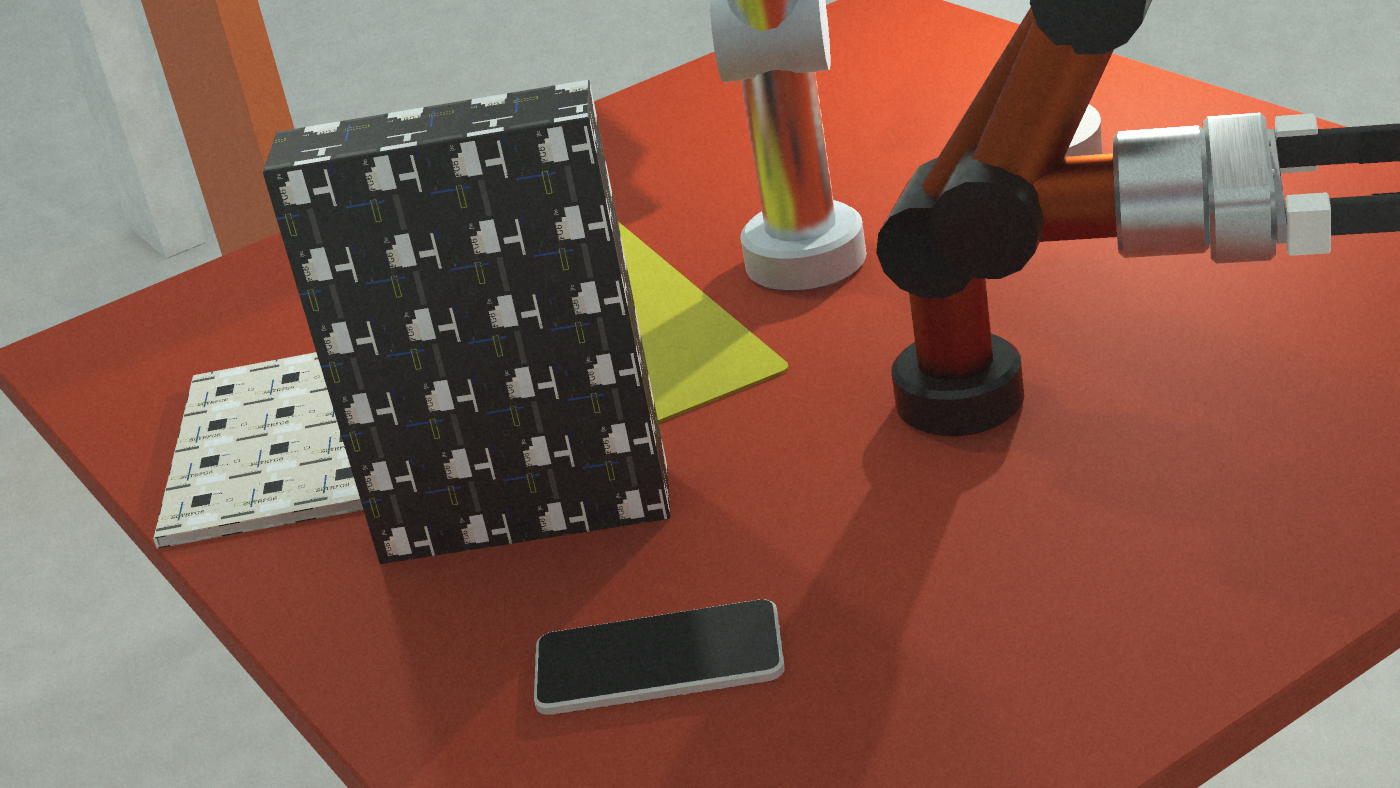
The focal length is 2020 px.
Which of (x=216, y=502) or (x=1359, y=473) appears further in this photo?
(x=216, y=502)

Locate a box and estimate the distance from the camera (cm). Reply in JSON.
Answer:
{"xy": [474, 320], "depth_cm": 121.1}

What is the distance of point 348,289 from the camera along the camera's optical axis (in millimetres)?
1197

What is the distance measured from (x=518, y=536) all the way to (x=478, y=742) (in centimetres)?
19.0

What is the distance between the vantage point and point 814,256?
150.0cm

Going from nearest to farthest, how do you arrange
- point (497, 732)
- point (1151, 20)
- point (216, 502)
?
point (497, 732)
point (216, 502)
point (1151, 20)

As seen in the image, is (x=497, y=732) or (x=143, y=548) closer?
(x=497, y=732)

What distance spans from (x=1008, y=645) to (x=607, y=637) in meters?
0.23

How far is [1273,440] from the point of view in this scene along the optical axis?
126.0 centimetres

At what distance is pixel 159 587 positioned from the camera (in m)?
2.90

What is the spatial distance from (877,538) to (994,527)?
0.07 metres

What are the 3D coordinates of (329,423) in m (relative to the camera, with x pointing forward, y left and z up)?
(1.446, 0.265, -0.021)

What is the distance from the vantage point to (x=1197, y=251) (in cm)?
117.7

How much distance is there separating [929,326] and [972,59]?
0.61m

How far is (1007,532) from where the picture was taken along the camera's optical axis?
48.12 inches

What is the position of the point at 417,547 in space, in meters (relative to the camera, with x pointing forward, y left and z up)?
(1.294, 0.181, -0.098)

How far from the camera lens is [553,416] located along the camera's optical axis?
124.8cm

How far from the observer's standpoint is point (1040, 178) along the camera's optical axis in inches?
46.56
